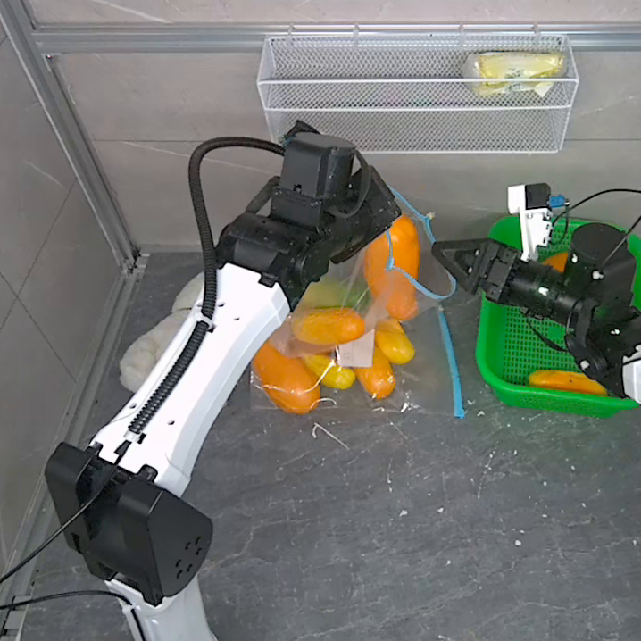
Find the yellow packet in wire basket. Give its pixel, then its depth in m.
(486, 64), 0.871 m
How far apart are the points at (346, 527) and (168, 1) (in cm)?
77.5
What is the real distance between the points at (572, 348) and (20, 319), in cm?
77.9
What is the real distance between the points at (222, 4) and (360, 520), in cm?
74.6
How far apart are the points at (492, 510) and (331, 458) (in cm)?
24.3
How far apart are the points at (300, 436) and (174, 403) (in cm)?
52.1
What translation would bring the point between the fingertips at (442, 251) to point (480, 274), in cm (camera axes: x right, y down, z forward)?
3.8, 3.2, -8.3
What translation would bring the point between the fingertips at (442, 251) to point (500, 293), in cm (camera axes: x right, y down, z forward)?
6.1, 5.3, -7.2
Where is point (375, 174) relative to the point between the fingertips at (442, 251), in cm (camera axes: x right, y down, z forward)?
-7.8, -7.3, -11.1
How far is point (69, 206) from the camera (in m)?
1.064
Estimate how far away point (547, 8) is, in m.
0.917
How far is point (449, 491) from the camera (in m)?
0.927
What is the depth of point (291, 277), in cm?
54.8
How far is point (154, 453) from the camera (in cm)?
46.0
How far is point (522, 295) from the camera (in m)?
0.742
